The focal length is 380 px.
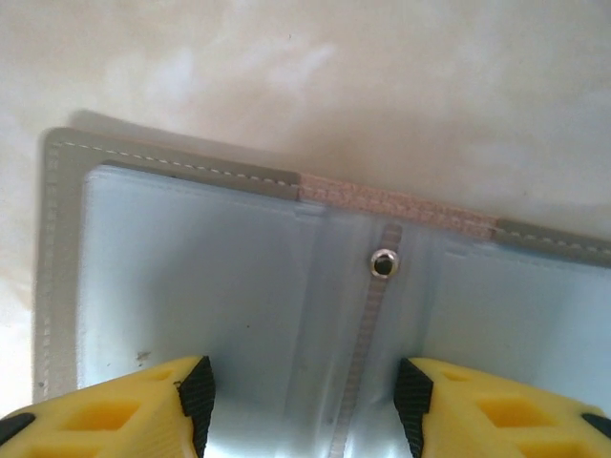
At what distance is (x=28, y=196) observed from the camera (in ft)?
0.305

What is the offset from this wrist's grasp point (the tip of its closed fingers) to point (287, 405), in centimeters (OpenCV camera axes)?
(-0.5, 1.0, 0.4)

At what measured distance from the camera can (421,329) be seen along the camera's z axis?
9.0 cm

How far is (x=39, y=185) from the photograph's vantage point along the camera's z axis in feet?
0.302

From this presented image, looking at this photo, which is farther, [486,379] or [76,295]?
[76,295]

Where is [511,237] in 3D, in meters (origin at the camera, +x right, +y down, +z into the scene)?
(0.046, 0.001, 0.083)

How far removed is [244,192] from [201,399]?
2.04 inches

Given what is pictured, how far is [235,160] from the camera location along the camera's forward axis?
0.086 m

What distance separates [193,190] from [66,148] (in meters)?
0.033

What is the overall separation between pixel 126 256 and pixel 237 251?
0.029 metres

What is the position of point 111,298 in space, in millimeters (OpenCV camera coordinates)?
(-50, 17, 96)

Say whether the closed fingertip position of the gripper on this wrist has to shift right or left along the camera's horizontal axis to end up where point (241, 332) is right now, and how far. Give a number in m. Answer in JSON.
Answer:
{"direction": "left", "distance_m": 0.017}

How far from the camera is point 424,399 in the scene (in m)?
0.080

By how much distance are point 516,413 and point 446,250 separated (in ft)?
0.114

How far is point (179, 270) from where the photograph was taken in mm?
93

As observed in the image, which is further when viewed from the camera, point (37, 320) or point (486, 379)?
point (37, 320)

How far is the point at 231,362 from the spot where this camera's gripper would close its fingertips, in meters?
0.020

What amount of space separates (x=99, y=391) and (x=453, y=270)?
0.259ft

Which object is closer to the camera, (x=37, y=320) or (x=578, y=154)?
(x=578, y=154)

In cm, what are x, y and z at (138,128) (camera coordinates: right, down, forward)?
(-3.9, -2.4, 8.7)

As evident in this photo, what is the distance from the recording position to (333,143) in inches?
3.26

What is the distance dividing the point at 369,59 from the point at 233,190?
4.1 centimetres

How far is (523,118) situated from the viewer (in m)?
0.078

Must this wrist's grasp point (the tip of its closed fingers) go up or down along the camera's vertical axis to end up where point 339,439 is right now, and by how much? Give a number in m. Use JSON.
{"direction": "down", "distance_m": 0.019}

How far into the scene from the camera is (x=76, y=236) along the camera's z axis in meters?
0.094
